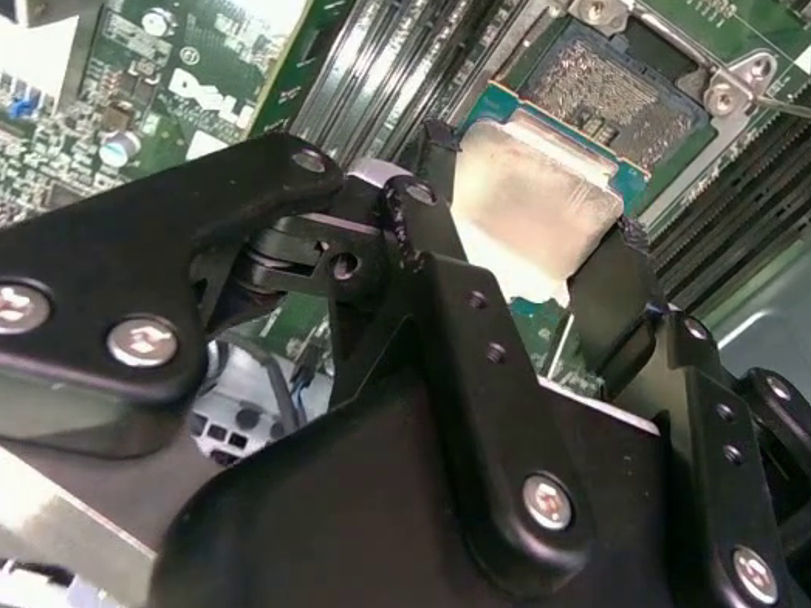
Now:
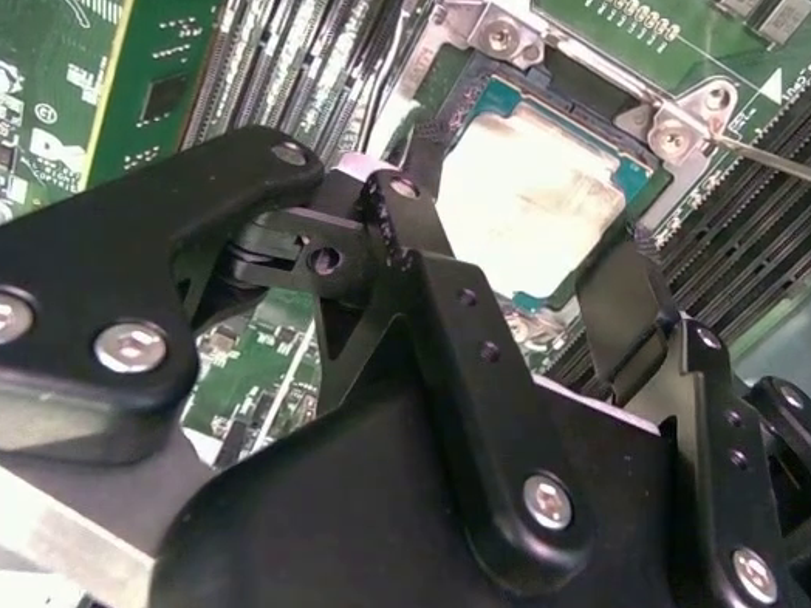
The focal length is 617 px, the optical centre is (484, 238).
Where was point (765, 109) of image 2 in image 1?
[797, 77]
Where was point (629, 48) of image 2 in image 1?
[694, 23]
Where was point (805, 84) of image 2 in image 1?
out of view
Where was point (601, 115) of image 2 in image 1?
[666, 77]
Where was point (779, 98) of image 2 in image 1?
[809, 69]
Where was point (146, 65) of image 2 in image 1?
[317, 15]
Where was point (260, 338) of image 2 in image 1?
hidden
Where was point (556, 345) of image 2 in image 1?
hidden
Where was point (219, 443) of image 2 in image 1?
[291, 364]
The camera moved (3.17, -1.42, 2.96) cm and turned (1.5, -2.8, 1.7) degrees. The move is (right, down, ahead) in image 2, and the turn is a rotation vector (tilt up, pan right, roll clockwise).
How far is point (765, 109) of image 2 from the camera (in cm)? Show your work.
Match in image 1: (797, 77)
Lens distortion: small
Corrected for the turn = (797, 77) rotated by (-1.5, 2.8, -1.7) degrees = (829, 80)
Shift in x = 829 - 765 = 64 px
Pixels from centre = 829 - 484 = 345 px
Depth = (focal length · move right - pixels from centre · move ahead) / shift = (617 · 3.17 - 345 · 2.96) / 64 = (1955.89 - 1021.2) / 64 = 934.69 / 64 = 14.6 cm
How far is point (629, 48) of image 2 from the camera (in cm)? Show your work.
Match in image 1: (694, 23)
Lens distortion: small
Corrected for the turn = (694, 23) rotated by (-1.5, 2.8, -1.7) degrees = (720, 31)
Shift in x = 720 - 629 = 91 px
Pixels from centre = 720 - 484 = 236 px
Depth = (focal length · move right - pixels from centre · move ahead) / shift = (617 · 3.17 - 236 · 2.96) / 91 = (1955.89 - 698.56) / 91 = 1257.33 / 91 = 13.8 cm
